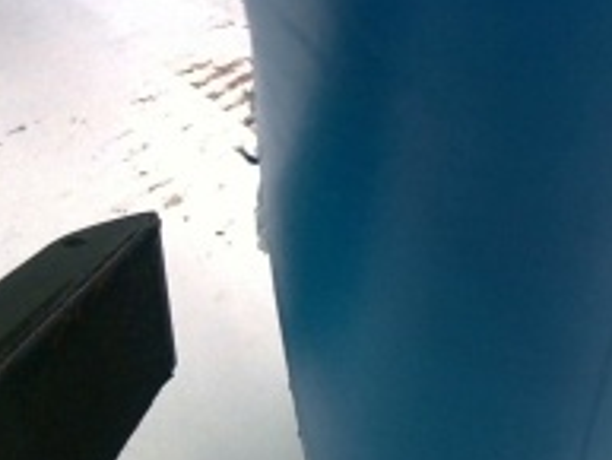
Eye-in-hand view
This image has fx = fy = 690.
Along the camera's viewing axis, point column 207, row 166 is 23.9 cm out.
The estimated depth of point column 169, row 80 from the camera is 28.2 cm.
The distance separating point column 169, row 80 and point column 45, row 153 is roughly 5.5 cm.
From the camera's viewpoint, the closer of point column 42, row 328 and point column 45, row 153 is point column 42, row 328.
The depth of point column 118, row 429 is 8.4 cm.
